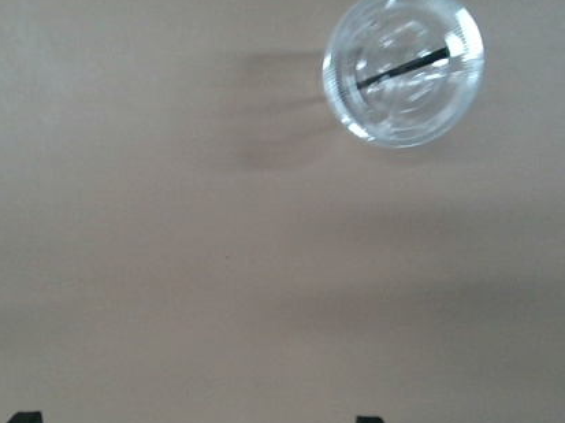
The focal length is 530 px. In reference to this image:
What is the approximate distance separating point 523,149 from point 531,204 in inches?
2.04

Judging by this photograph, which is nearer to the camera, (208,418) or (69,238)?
(69,238)

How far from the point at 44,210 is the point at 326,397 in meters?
0.329

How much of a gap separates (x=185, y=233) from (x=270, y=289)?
0.097 m

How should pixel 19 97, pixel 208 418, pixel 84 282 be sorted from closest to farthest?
pixel 19 97
pixel 84 282
pixel 208 418

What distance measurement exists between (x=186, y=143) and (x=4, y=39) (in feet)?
0.593

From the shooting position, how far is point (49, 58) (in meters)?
0.453

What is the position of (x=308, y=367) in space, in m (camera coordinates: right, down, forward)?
(0.025, 0.154, 0.520)

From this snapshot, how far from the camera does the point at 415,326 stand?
0.521 metres

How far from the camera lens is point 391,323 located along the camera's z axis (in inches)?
20.43

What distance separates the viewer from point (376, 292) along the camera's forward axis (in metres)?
0.512

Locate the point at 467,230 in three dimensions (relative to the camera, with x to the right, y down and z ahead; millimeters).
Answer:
(172, 18, 508)

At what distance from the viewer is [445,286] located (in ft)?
1.694

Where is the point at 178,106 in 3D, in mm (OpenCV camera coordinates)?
(-93, -93, 468)

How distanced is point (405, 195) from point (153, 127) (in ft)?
0.777

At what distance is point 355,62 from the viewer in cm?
36.2

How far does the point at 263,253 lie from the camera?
1.631 ft

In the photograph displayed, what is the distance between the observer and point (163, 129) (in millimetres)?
471

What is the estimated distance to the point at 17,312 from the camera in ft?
1.602

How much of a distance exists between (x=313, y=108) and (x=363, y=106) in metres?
0.116

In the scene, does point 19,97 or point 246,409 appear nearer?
point 19,97

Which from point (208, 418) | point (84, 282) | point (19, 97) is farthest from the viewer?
point (208, 418)
